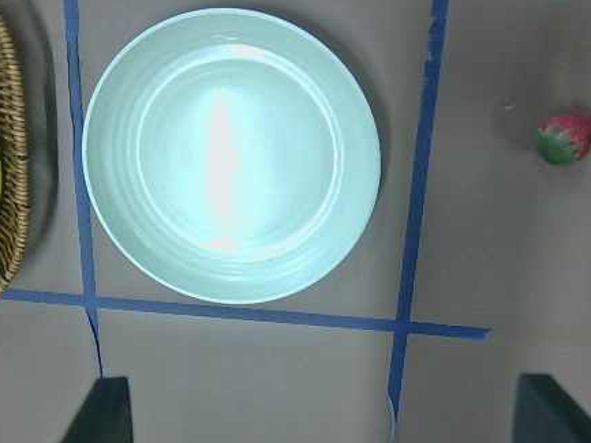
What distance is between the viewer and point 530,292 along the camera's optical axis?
1.489ft

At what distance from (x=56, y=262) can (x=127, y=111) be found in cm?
13.8

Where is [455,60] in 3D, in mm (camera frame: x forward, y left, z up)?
(408, -101, 102)

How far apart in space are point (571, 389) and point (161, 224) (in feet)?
1.064

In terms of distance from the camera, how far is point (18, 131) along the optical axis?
407 millimetres

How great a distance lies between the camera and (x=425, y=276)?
0.457 meters

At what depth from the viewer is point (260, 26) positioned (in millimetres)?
392

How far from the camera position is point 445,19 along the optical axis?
401 millimetres

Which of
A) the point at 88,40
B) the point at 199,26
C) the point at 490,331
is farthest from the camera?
the point at 490,331

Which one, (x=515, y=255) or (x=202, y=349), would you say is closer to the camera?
(x=515, y=255)

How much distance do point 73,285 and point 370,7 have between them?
0.970 ft

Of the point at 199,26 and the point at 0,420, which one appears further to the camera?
the point at 0,420

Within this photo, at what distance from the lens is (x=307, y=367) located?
48.9 centimetres

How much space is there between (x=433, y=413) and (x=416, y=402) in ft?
0.052

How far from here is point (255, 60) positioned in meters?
0.408

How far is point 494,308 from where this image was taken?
1.510 feet

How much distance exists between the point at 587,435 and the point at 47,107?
0.413m

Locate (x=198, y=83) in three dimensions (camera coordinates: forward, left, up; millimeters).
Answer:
(418, 64, 90)

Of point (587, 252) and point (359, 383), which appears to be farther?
point (359, 383)

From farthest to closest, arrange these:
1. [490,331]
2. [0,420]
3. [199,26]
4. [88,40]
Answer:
[0,420] → [490,331] → [88,40] → [199,26]

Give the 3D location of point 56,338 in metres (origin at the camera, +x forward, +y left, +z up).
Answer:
(0.501, 0.190, -0.094)

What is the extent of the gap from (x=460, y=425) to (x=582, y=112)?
0.248 metres

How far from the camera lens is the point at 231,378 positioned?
49.8 centimetres
